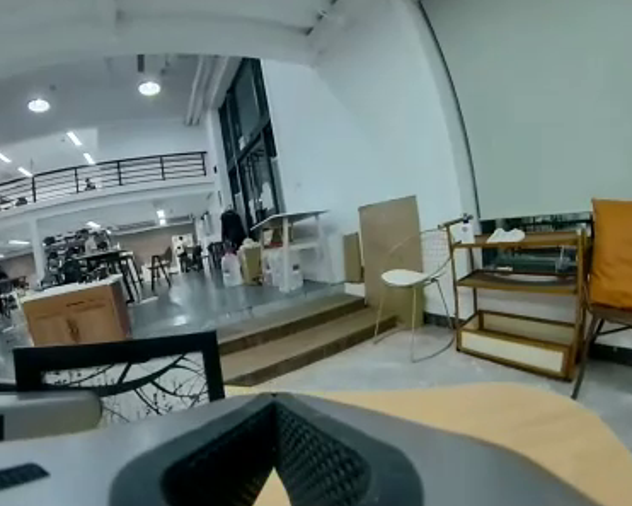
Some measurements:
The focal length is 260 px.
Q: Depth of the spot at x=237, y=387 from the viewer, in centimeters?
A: 63.2
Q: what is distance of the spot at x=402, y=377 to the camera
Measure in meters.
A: 1.343
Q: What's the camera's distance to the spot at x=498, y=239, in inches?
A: 48.6
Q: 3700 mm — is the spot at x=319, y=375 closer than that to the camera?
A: yes
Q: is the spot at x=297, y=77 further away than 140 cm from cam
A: yes
